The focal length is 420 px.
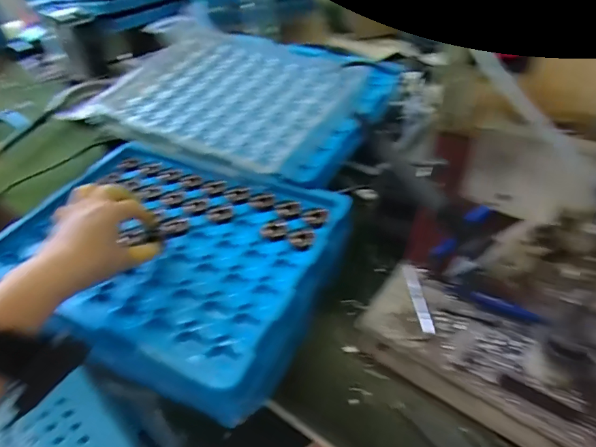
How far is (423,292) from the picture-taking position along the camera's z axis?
42.2cm

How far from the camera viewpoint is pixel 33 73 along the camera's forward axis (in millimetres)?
1025

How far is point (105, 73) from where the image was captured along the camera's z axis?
98.0cm

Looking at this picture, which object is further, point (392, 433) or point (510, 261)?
point (392, 433)

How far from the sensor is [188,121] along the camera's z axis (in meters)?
0.620

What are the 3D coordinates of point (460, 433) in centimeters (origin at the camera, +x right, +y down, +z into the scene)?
(14.2, 18.4, 36.5)

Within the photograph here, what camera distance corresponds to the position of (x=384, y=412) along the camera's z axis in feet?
1.278

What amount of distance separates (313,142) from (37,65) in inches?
34.67

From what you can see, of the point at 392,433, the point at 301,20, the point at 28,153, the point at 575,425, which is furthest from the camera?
the point at 301,20

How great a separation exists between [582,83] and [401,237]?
28.6 cm

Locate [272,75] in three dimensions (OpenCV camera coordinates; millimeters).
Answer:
(-42, -239, 670)

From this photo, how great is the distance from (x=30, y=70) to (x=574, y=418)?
4.086 ft

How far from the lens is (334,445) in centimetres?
37.7

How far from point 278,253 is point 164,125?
0.285 meters

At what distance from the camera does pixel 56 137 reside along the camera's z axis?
818mm

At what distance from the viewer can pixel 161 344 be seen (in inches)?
15.55

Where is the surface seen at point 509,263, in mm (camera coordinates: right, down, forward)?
(141, 27, 277)

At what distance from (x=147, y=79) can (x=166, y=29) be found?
243mm

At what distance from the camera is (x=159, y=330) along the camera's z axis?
40.3 centimetres

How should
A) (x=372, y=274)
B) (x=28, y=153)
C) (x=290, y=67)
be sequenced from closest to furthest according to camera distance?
(x=372, y=274), (x=290, y=67), (x=28, y=153)

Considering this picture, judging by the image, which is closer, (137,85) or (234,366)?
(234,366)

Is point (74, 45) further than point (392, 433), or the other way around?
point (74, 45)

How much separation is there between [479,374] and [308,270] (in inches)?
7.08
